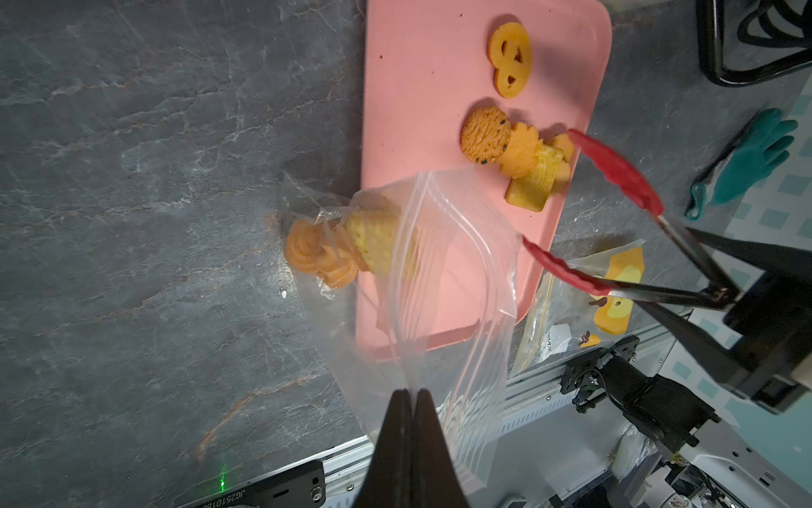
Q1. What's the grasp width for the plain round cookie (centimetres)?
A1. 4.0

